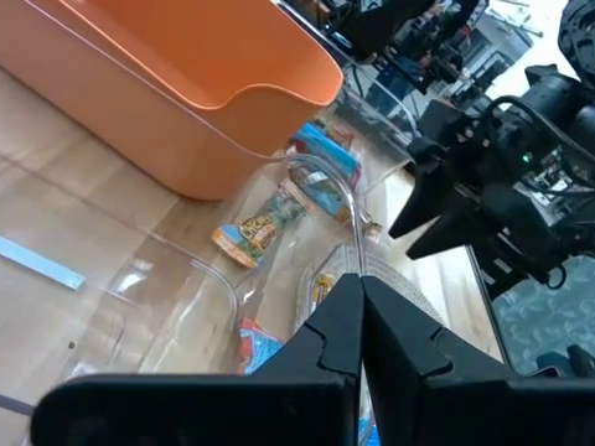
what depth is the spot at pixel x=198, y=274 at
261 mm
what depth is the spot at pixel x=175, y=141 at
265 mm
what depth is the spot at pixel x=163, y=354 at
209 mm
what depth is the spot at pixel x=460, y=354 at
61 mm
what depth is the spot at pixel x=358, y=300 at
86 mm
what depth is the spot at pixel x=150, y=93 at
245 mm
How far does the spot at pixel x=507, y=310 lie from the point of view of this shot?
2347 mm
dist the spot at pixel x=163, y=354 to the spot at pixel x=358, y=300?
156 mm
